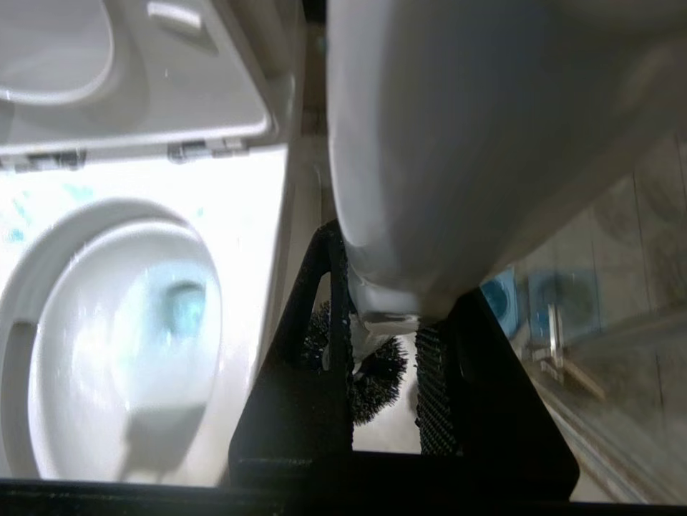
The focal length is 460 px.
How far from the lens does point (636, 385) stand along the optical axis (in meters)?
0.755

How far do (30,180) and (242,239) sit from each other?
29.9cm

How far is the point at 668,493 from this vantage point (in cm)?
70.1

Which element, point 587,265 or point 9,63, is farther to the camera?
point 587,265

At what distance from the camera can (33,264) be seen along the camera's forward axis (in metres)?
0.556

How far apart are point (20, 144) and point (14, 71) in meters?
0.106

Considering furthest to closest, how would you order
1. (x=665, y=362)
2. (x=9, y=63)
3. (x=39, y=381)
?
(x=665, y=362) > (x=39, y=381) > (x=9, y=63)

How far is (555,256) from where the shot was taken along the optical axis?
0.836m

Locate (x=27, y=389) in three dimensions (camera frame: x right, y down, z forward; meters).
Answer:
(-0.393, 0.163, 0.559)

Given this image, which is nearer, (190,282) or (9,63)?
(9,63)

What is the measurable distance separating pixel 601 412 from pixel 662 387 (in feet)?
0.343

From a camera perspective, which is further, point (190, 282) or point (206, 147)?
point (190, 282)

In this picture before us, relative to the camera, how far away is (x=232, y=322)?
484 mm

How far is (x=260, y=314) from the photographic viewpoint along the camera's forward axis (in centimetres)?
48.2

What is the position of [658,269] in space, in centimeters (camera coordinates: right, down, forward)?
(54.7, 2.0, 80.0)

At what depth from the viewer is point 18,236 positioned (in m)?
0.549

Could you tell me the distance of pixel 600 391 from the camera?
2.497ft

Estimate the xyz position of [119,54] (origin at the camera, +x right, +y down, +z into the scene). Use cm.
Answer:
(-19.8, -17.9, 39.8)

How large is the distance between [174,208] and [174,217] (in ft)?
0.067

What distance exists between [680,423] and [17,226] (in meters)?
0.997

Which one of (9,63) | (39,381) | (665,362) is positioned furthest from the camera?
(665,362)

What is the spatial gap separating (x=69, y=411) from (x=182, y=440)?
0.154 m

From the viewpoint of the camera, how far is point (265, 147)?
52.7cm
